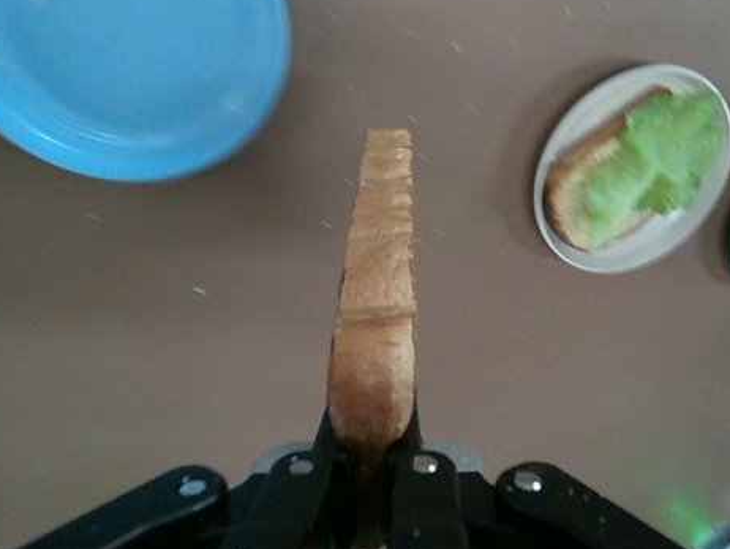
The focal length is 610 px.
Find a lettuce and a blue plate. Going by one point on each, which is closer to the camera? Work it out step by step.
Lettuce: pixel (669, 143), depth ≈ 53.8 cm
Blue plate: pixel (103, 11), depth ≈ 38.2 cm
Compare the depths: 38.2 < 53.8
Answer: blue plate
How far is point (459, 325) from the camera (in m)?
0.593
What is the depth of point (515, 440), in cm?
69.4
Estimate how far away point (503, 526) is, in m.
0.105
